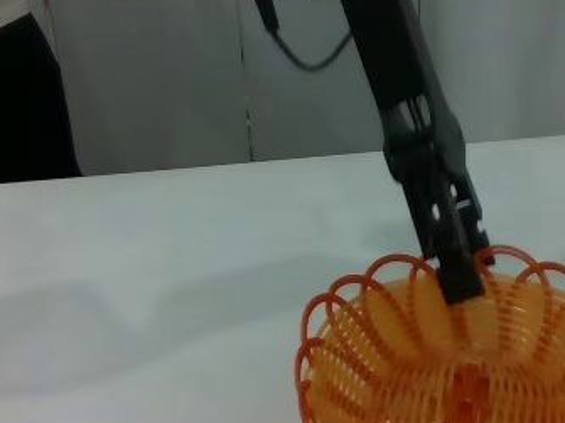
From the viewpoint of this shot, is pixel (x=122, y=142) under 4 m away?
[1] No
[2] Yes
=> 2
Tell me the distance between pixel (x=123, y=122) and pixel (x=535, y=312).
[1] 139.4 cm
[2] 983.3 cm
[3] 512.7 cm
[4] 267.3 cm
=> 1
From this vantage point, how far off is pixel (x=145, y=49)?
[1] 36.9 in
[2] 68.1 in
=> 2
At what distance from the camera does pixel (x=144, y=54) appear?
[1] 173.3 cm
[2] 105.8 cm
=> 1
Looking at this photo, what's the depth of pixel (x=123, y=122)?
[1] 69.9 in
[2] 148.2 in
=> 1
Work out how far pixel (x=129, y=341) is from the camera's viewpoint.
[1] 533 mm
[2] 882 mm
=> 1
